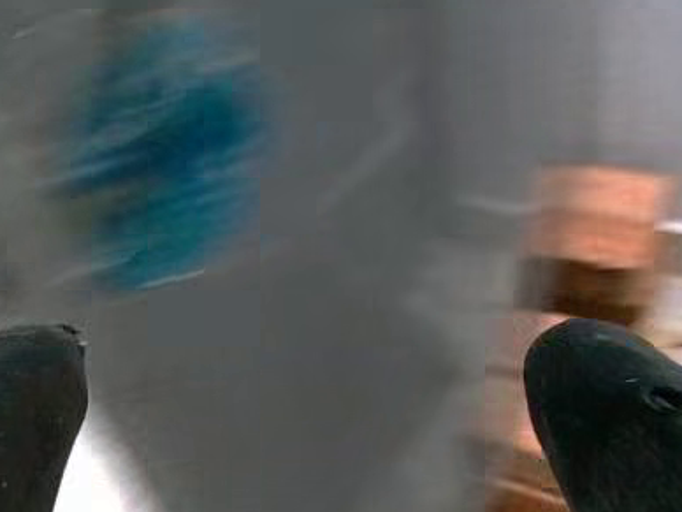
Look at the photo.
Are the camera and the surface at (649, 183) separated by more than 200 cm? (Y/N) N
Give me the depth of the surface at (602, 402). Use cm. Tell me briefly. That's 8.4 cm.
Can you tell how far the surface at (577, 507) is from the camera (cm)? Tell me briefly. About 9.0 cm from the camera.
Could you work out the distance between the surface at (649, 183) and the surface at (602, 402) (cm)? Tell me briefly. approx 91.8 cm
